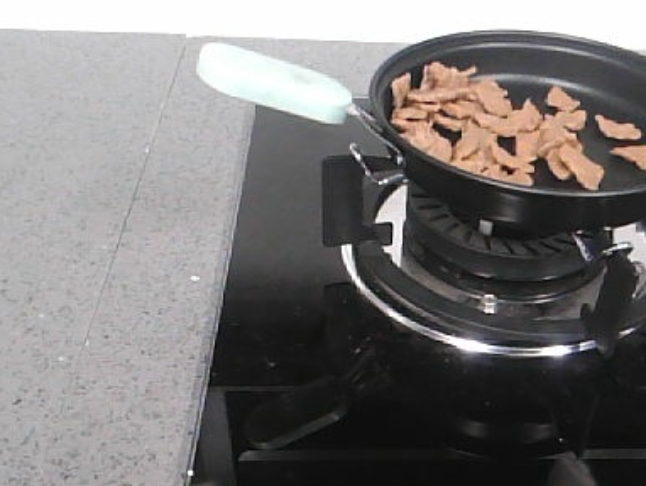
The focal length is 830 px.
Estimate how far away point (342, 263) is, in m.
0.436
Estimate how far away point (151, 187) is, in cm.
48.5
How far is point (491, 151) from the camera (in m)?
0.398
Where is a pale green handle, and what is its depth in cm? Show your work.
Position in the image: (246, 75)
Endpoints: (199, 60), (349, 106)
Size in pixels = √((349 − 199)² + (106 − 60)²) = 157 px
Actual size ≈ 6.3 cm
Depth = focal length × actual size / size in pixels = 830 × 6.3 / 157 = 33.3 cm
